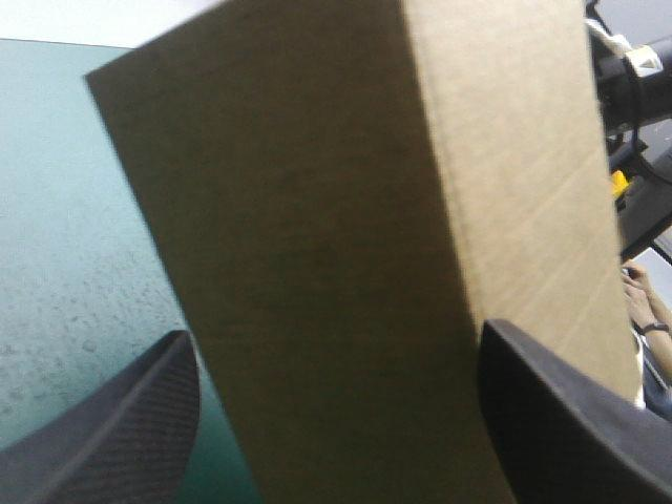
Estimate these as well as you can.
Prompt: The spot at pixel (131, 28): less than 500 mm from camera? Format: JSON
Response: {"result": false}

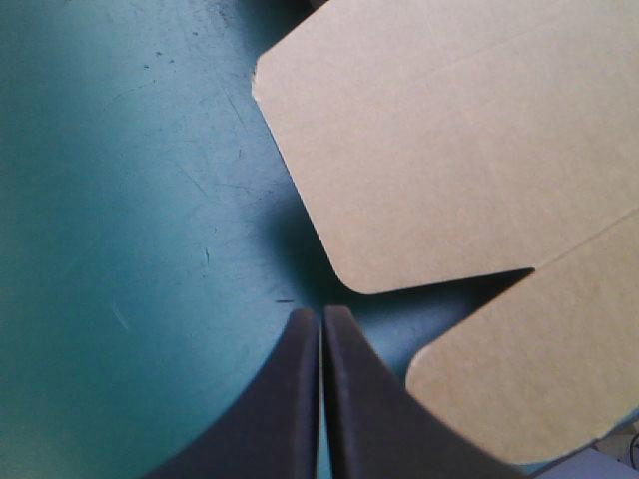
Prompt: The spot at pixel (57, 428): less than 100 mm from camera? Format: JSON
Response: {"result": false}

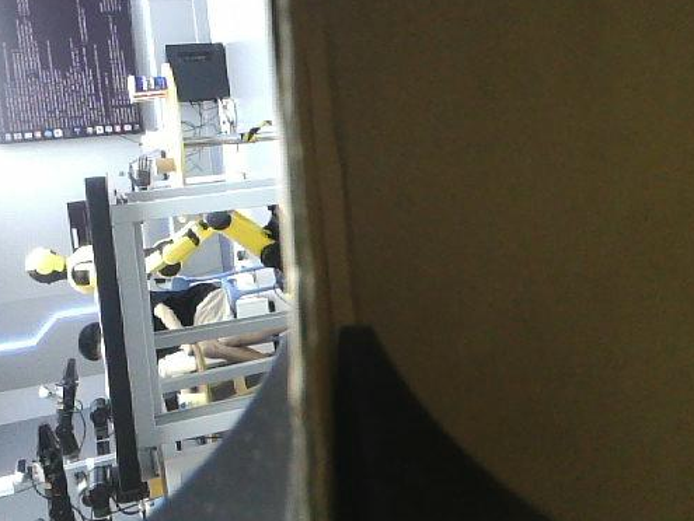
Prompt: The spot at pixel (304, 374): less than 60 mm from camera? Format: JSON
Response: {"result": false}

